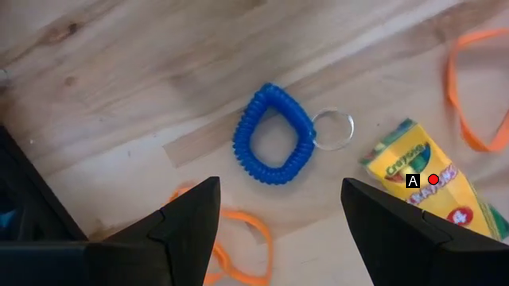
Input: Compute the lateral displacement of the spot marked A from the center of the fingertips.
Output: Right 8.7 cm
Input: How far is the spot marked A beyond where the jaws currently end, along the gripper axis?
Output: 2.9 cm
